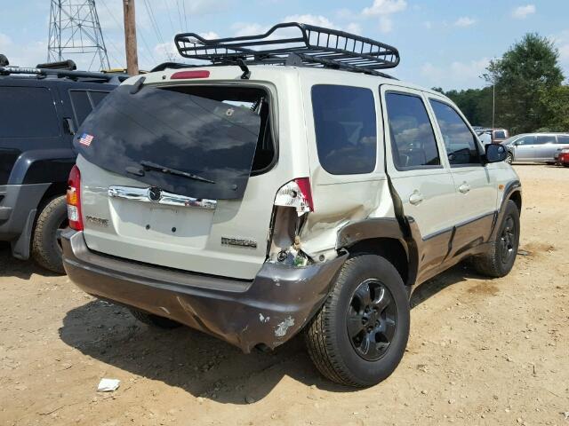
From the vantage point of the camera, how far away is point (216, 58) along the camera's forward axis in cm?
367

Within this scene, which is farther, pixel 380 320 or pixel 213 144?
pixel 380 320

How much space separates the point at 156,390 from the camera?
337 cm

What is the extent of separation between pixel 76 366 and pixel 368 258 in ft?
7.03

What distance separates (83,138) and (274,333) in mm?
1736

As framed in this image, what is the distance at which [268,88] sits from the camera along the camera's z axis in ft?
9.55

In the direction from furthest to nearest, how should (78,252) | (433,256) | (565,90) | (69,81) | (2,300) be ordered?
(565,90), (69,81), (2,300), (433,256), (78,252)

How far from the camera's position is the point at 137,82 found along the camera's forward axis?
11.2 ft

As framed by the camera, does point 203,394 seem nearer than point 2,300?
Yes

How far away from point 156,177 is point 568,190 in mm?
12995

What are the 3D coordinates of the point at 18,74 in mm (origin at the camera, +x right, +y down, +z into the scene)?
(-3025, -1581, 6168)

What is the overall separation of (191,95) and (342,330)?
160cm

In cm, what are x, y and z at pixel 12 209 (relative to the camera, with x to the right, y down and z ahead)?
(-270, -3, 539)

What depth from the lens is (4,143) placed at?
5.39m

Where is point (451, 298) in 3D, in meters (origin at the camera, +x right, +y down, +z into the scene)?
(1.56, 0.80, 5.07)

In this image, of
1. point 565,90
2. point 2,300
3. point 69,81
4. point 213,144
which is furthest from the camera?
point 565,90

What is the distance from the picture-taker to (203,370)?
12.0ft

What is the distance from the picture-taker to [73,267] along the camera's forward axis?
3.39 metres

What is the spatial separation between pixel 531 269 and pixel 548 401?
3.08 m

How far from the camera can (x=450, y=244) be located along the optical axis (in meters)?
4.36

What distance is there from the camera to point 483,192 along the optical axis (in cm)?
488

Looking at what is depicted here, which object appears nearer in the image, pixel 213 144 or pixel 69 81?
pixel 213 144

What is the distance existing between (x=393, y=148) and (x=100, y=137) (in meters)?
1.85
